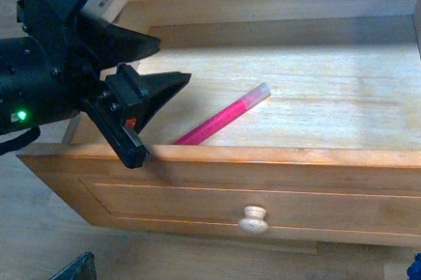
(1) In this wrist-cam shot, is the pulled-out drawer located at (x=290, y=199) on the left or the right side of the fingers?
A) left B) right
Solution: B
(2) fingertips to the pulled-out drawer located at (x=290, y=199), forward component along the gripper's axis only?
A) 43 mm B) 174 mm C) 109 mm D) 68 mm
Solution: B
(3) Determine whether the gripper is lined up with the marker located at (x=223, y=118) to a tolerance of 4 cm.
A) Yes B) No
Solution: B
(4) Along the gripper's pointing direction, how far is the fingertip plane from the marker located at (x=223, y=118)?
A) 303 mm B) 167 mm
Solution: A
